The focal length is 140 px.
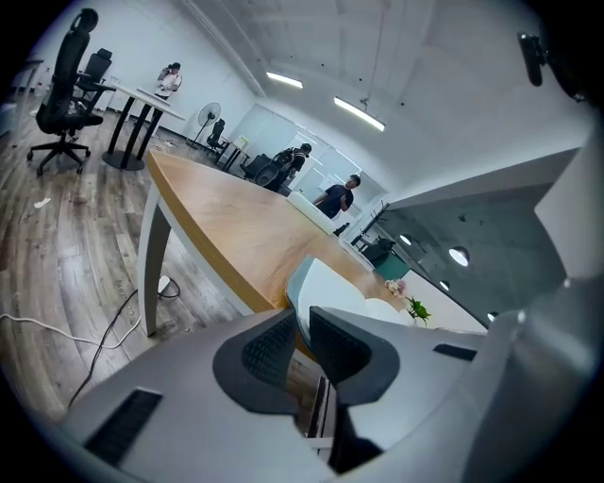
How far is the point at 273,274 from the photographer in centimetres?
15.7

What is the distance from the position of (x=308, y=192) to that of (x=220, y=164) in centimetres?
262.1

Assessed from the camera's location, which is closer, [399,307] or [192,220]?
[192,220]

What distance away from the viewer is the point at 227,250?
0.134 m

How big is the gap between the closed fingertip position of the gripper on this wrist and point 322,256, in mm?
245

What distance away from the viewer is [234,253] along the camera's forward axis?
0.138m

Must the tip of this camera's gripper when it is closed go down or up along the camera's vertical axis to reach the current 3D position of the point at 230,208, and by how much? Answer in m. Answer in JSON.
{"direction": "up", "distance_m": 0.102}

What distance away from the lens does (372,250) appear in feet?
5.777

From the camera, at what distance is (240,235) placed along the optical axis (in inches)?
6.75

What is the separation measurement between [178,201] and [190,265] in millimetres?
986

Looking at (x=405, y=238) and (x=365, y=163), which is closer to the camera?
(x=365, y=163)

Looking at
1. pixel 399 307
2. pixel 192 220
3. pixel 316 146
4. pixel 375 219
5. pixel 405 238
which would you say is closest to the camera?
pixel 192 220

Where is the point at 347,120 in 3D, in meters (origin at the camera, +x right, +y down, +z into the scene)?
(1.262, -3.162, 3.011)

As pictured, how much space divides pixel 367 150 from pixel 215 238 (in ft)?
13.714

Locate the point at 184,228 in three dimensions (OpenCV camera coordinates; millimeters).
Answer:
(-131, -12, 135)

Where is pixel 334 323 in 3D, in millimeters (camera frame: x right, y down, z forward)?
(22, 53, 81)

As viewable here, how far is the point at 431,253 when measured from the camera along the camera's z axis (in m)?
4.155

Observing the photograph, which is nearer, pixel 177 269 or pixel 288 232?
pixel 288 232

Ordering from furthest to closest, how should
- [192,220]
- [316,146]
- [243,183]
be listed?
[316,146]
[243,183]
[192,220]

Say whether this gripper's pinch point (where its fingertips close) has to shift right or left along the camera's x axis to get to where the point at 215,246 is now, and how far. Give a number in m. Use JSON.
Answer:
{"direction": "left", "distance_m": 0.089}

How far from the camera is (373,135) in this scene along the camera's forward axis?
287.2cm

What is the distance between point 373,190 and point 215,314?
4291 mm

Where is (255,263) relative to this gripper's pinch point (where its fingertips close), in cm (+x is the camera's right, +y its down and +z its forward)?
(-5.6, -2.7, 3.9)

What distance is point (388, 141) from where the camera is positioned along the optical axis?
106.96 inches

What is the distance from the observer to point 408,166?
9.046 feet

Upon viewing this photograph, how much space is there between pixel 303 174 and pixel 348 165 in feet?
4.036

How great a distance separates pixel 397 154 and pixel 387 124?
76.5 cm
